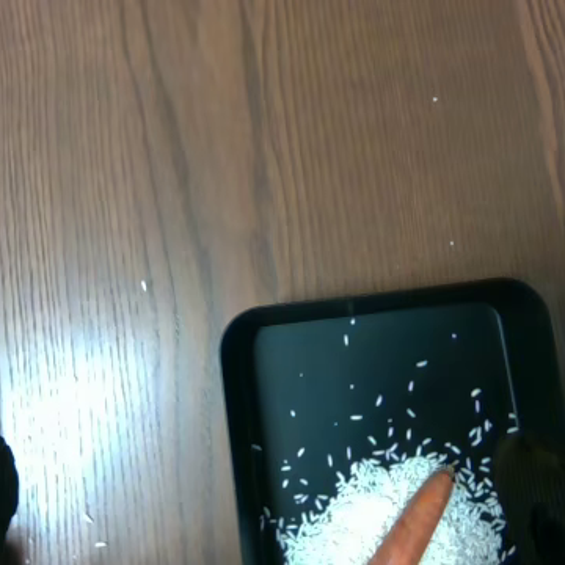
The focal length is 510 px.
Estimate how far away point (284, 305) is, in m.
0.306
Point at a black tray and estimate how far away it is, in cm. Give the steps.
Pixel: (473, 327)
Opposite edges: (231, 439), (562, 400)
Apparent span = √((562 - 231)² + (439 - 400)²) = 333 px
True span ≈ 19.0 cm
Distance from the camera = focal length · true span / apparent span = 510 · 19.0 / 333 = 29.1 cm
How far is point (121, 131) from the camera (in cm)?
34.7
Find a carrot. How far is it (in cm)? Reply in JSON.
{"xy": [407, 542], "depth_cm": 28.9}
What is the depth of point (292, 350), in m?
0.324
